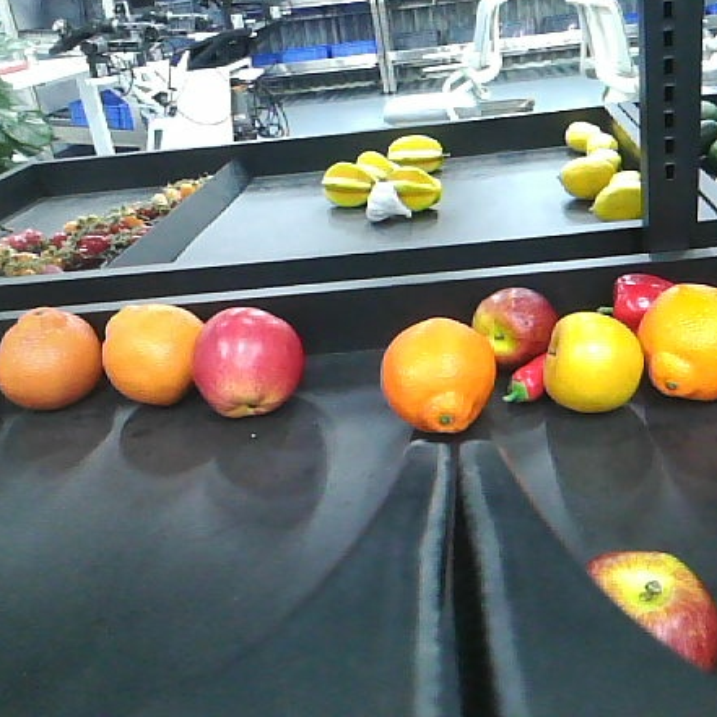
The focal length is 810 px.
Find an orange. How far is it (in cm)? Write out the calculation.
Pixel: (436, 373)
Edge pixels: (412, 424), (463, 324)
Apparent span = sqrt((463 - 412)^2 + (424 - 324)^2) = 112 px
Actual span ≈ 9.1 cm
Depth = focal length * actual span / apparent span = 810 * 9.1 / 112 = 65.8 cm
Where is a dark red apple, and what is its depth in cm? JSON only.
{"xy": [659, 604], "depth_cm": 37.3}
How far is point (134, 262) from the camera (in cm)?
108.3
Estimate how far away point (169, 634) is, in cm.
49.7
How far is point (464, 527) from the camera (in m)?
0.10
